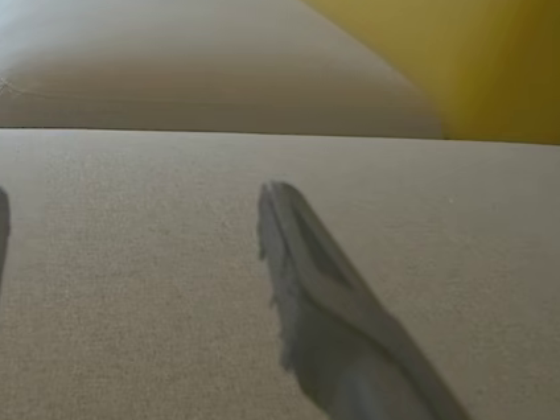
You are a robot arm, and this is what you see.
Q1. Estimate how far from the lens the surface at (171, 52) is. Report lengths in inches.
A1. 29.2 inches.

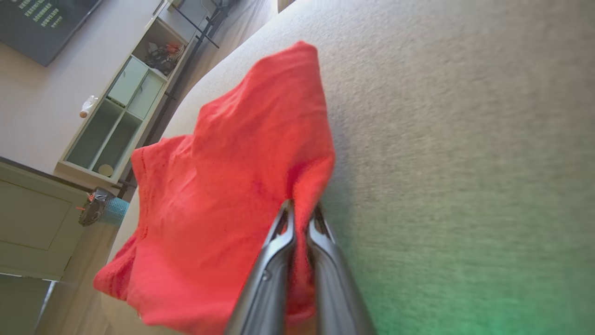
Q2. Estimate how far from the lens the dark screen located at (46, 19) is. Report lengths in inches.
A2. 63.9 inches.

